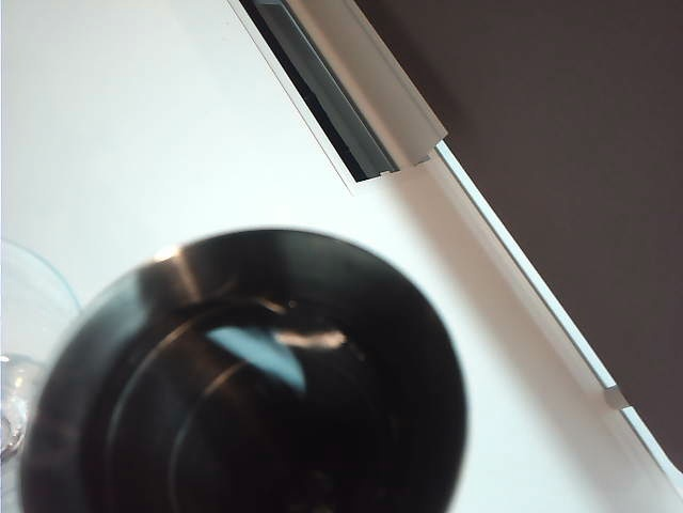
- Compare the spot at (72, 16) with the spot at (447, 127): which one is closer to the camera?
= spot at (72, 16)
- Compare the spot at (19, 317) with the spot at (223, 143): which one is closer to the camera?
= spot at (19, 317)
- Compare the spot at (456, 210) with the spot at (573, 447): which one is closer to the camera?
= spot at (573, 447)
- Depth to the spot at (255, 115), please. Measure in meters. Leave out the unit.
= 0.473
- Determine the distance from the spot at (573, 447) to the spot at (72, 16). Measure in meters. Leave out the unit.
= 0.599
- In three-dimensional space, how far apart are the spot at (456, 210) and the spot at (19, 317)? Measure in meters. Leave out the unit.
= 0.416
